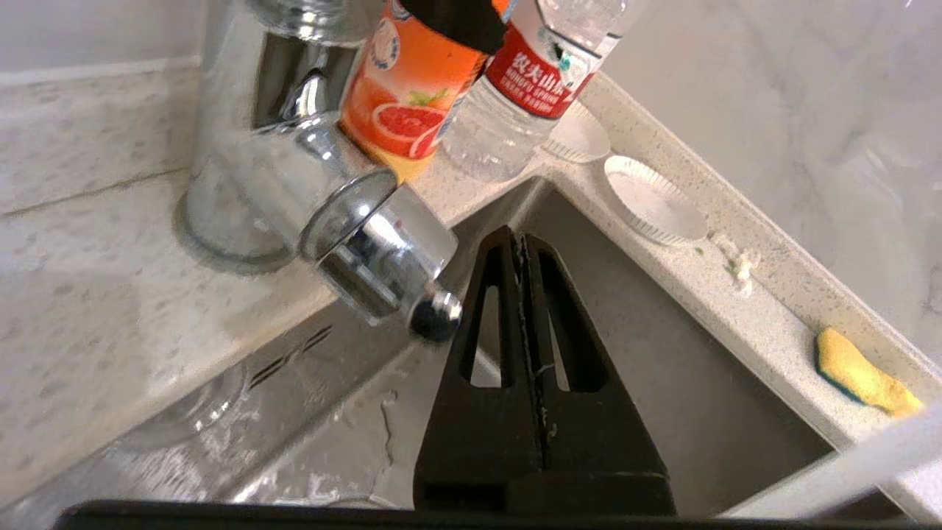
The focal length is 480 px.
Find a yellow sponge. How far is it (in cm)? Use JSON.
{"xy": [845, 369], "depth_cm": 40.0}
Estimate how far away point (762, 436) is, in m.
0.413
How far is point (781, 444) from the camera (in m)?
0.406
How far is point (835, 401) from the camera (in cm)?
38.9
